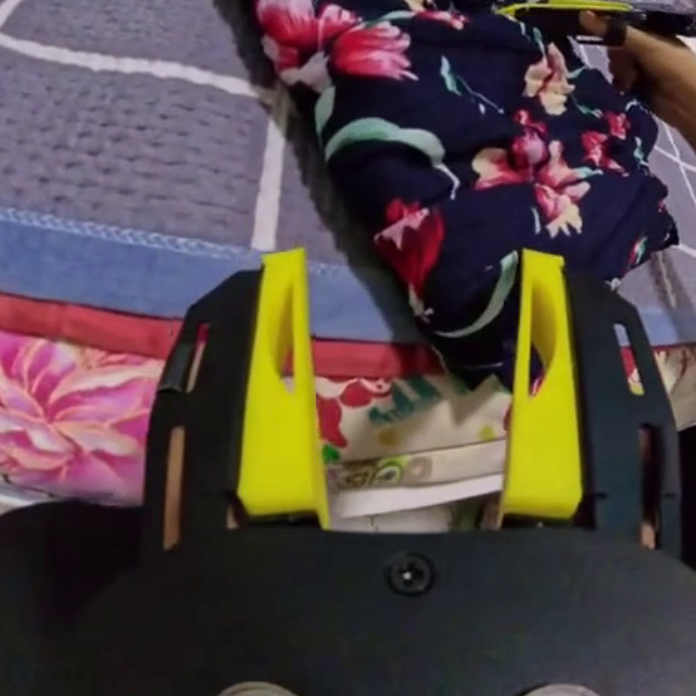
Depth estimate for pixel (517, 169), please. 7.6in
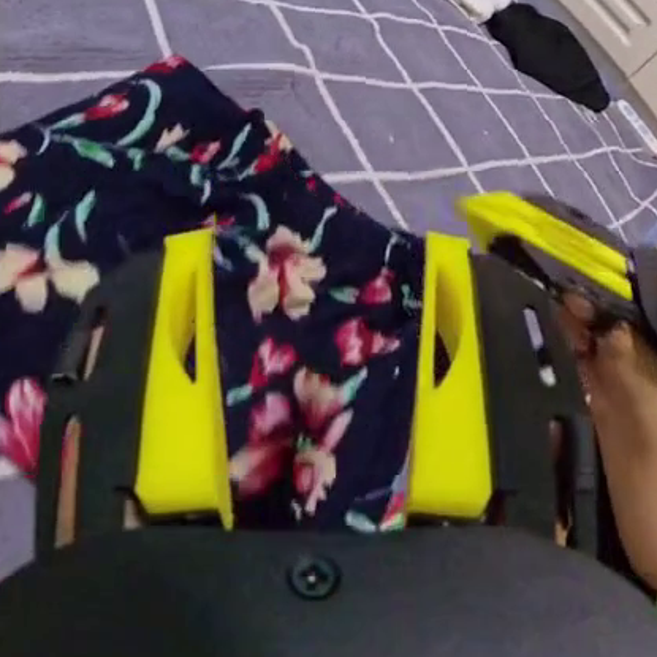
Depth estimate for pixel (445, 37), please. 27.4in
